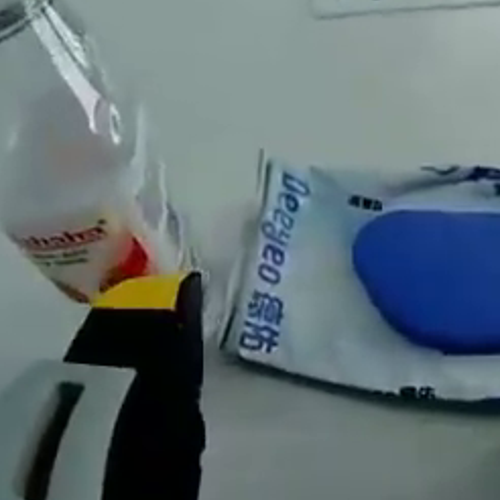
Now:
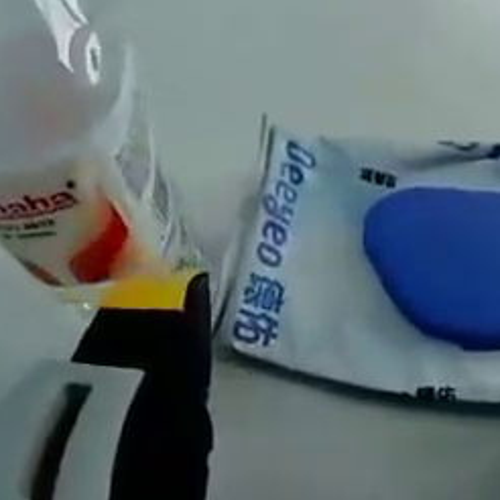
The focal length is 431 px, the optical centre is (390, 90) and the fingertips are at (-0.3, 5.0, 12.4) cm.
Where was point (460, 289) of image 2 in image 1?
[440, 301]
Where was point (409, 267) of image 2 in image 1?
[395, 282]
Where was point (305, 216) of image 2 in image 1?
[301, 240]
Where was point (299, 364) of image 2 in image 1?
[296, 367]
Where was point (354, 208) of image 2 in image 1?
[345, 231]
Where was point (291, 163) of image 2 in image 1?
[287, 193]
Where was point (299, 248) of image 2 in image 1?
[296, 269]
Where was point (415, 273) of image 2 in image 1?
[400, 287]
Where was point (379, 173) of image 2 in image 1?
[366, 199]
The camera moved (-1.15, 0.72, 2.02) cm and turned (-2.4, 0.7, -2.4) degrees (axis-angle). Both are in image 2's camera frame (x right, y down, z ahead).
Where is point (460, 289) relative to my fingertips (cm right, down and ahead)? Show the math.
Match in image 1: (440, 301)
Lens distortion: large, but it mostly cancels out here
Without the rotation = (440, 301) rotated by (2.4, -0.7, 2.4) degrees = (425, 281)
Shift in x = 425 − 460 = -35 px
Pixels from centre = 425 − 390 = 35 px
Depth = (focal length × move right − pixels from centre × move ahead) / shift = (431 × (-1.15) − 35 × 2.02) / (-35) = (-495.65 − 70.7) / (-35) = -566.35 / (-35) = 16.2 cm
Right of the camera ≈ 2.9 cm
Down from the camera ≈ 8.2 cm
Offset = (right, down, depth) − fingertips = (2.9, 8.2, 16.2) − (-0.3, 5.0, 12.4) = (3.2, 3.2, 3.8) cm
If I closed now, would that point be between the fingertips? no
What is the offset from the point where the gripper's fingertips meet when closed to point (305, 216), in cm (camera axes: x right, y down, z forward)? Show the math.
Match in image 1: (301, 240)
Lens distortion: too large to triangulate
Estimated depth ≈ 17.4 cm
Right of the camera ≈ -3.6 cm
Down from the camera ≈ 5.3 cm
Offset = (right, down, depth) − fingertips = (-3.6, 5.3, 17.4) − (-0.3, 5.0, 12.4) = (-3.3, 0.3, 5.0) cm
If I closed now, would that point be between the fingertips? no
